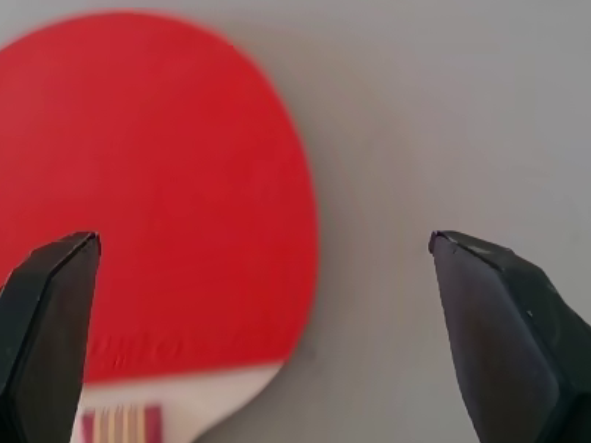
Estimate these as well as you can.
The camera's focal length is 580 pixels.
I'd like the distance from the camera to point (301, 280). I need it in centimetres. Roughly 19.2 centimetres
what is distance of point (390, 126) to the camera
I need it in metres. Roughly 0.229 metres
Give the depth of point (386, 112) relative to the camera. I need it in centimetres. Roughly 23.1 centimetres
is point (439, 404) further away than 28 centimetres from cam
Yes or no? No
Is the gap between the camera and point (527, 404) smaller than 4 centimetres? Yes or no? No
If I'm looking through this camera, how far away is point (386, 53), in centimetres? Roughly 24.0 centimetres
